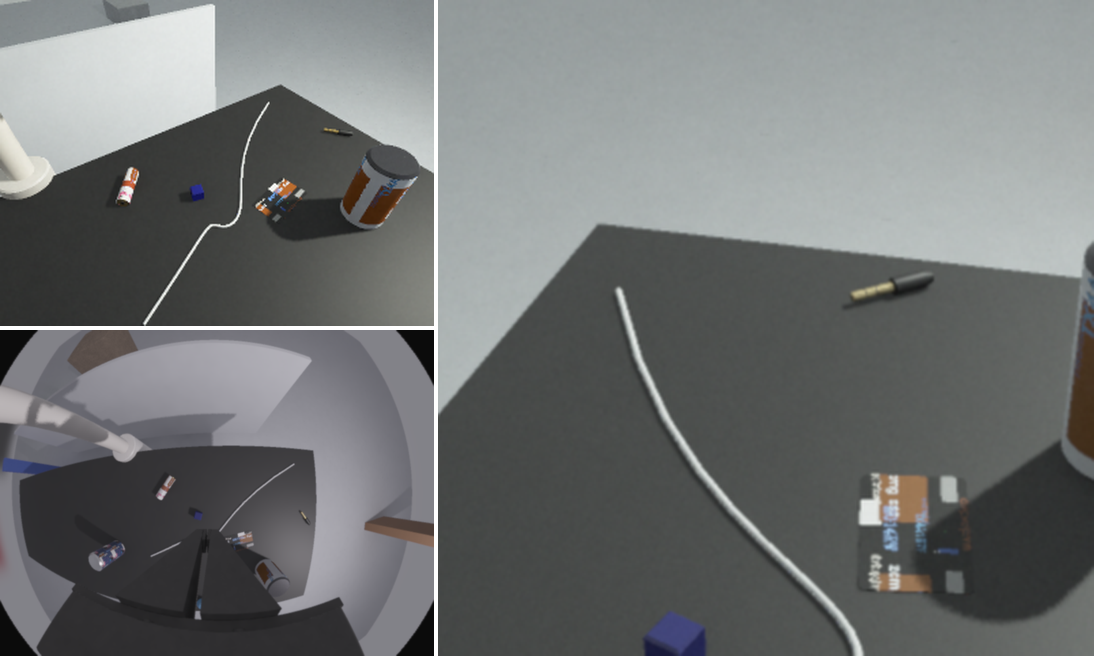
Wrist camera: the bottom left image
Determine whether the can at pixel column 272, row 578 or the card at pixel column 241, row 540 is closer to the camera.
the can
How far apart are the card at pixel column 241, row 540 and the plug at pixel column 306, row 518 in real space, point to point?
0.221 meters
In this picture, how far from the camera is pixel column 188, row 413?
0.775 meters
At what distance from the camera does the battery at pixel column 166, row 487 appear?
0.391 meters
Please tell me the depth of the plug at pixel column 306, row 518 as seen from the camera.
0.417 meters
